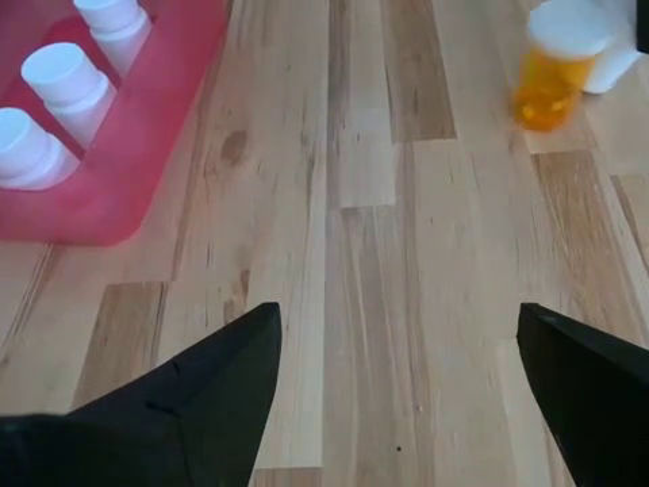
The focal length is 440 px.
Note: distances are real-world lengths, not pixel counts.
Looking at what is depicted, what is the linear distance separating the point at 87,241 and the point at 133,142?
0.221 ft

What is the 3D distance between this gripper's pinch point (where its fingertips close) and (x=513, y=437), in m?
0.13

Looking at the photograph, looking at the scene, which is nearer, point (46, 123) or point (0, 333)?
point (0, 333)

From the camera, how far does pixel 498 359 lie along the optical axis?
21.2 centimetres

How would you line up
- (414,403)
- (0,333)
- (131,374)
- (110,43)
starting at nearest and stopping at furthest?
(414,403) → (131,374) → (0,333) → (110,43)

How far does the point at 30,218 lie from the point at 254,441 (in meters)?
0.24

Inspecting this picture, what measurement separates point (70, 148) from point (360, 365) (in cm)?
26.5

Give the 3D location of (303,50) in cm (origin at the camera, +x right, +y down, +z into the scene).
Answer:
(-1.6, -15.7, 35.9)

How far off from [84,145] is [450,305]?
253 mm

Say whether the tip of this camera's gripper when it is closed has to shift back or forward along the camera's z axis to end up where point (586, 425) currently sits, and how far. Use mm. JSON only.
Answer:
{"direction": "back", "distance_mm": 32}

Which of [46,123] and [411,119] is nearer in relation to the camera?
[411,119]

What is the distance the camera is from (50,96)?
0.882ft

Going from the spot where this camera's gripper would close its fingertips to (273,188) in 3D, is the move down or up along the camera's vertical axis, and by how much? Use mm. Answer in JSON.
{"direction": "up", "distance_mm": 55}

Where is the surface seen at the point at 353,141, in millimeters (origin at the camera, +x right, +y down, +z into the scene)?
(21, -70, 301)

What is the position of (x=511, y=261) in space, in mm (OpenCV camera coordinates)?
(105, 10, 237)

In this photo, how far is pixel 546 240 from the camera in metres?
0.24

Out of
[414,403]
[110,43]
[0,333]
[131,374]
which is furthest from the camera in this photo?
[110,43]

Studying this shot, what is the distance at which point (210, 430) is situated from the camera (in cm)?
6.9

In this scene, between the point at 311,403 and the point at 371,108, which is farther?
the point at 371,108

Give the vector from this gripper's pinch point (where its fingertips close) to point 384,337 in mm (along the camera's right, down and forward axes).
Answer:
(12, 30, 120)

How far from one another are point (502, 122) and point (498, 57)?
0.07 m

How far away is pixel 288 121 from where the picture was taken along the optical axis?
0.32 m

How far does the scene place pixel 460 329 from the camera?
0.733 feet

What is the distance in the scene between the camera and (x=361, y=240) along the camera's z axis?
0.26m

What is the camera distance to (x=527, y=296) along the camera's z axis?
8.88 inches

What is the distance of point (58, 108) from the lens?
0.905ft
